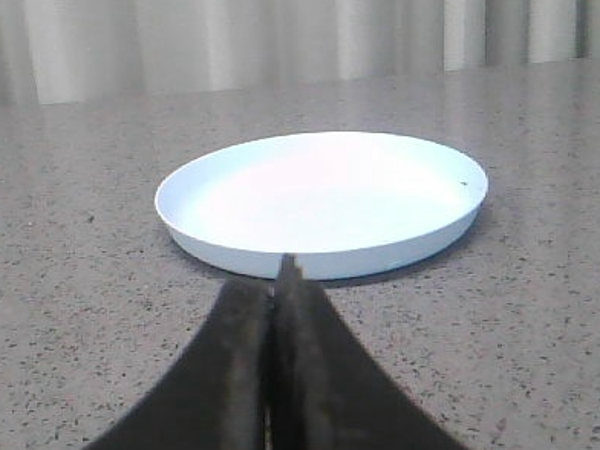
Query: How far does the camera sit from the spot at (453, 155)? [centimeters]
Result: 45.7
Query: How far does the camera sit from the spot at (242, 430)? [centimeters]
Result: 7.7
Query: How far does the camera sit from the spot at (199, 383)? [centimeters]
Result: 8.6
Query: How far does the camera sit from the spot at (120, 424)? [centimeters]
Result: 7.7
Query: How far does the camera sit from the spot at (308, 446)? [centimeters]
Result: 8.0
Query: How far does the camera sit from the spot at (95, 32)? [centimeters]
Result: 71.4
